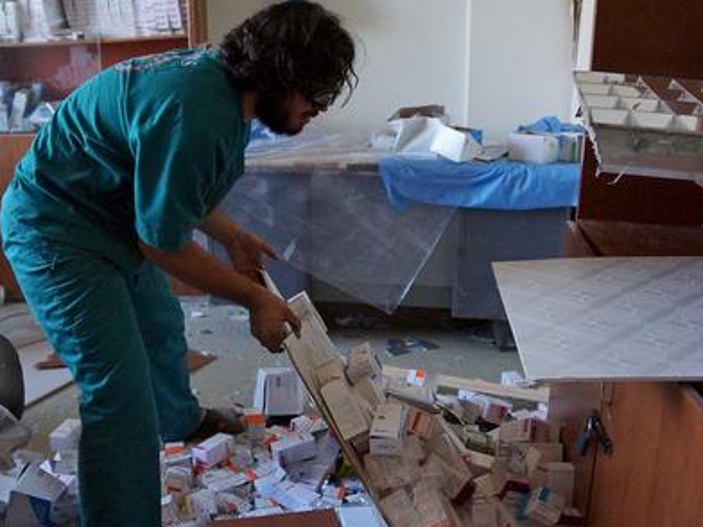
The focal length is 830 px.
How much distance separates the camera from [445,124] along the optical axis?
11.8 ft

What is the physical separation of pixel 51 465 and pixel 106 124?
109cm

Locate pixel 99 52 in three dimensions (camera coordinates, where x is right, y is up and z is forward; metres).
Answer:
(-1.22, 1.02, 4.03)

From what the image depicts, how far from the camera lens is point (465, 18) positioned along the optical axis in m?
3.89

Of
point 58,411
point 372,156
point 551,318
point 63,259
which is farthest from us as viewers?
point 372,156

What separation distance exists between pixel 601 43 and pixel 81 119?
1.16 m

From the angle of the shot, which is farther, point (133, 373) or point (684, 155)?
point (133, 373)

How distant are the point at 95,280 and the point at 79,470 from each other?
0.39 meters

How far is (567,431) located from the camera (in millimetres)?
2019

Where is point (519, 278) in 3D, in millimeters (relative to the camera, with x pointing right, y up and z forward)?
(329, -30, 1637)

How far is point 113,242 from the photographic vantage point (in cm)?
175

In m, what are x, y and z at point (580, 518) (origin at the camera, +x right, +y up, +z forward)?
(0.49, -0.55, 1.77)

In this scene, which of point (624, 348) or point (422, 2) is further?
point (422, 2)

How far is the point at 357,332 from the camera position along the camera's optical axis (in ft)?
11.5

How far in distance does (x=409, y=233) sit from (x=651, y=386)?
201cm

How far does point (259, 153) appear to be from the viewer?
3538mm

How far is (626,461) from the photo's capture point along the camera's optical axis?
148 centimetres

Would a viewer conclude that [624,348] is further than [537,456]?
No

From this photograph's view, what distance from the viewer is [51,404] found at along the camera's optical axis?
284 centimetres

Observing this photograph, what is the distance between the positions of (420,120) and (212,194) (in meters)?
2.00

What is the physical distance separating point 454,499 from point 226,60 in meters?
1.09

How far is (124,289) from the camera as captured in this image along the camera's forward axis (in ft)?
5.80

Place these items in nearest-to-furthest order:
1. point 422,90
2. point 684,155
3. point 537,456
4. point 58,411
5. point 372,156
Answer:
1. point 684,155
2. point 537,456
3. point 58,411
4. point 372,156
5. point 422,90
